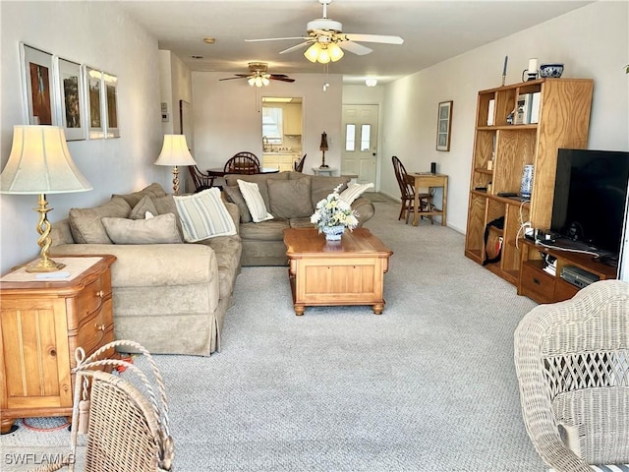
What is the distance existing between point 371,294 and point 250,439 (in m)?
1.83

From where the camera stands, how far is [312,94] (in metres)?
9.80

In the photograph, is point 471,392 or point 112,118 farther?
point 112,118

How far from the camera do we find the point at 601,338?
4.96ft

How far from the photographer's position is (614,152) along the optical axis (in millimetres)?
3578

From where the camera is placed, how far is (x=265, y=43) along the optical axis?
251 inches

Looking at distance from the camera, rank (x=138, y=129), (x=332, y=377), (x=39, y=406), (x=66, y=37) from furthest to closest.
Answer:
(x=138, y=129), (x=66, y=37), (x=332, y=377), (x=39, y=406)

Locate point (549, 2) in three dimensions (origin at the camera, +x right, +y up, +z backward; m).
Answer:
(2.01, 1.99, -4.27)

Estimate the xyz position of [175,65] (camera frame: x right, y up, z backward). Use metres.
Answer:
(-2.07, 2.54, -7.46)

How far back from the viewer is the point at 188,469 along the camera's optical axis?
205 cm

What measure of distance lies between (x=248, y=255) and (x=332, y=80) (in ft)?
18.6

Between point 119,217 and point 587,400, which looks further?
point 119,217

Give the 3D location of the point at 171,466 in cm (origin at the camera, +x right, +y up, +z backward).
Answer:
(-29, -47, -101)

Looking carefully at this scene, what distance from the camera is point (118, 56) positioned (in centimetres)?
461

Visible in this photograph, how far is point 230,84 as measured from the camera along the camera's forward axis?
380 inches

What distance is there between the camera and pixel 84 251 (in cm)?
289

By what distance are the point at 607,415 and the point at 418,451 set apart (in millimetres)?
890

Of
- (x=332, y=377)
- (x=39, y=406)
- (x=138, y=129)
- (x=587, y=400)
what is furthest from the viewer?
(x=138, y=129)

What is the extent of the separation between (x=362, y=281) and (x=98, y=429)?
9.17ft

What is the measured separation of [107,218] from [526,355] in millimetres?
2595

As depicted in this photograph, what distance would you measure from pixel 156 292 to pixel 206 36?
3.99 m

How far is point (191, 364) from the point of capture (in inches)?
118

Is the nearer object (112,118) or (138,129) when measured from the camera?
(112,118)
